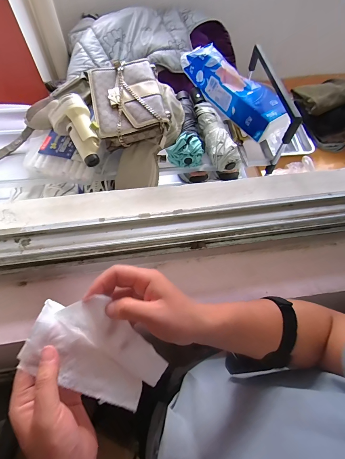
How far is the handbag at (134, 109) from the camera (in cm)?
59.3
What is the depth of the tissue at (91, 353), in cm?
27.5
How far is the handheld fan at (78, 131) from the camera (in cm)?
57.2
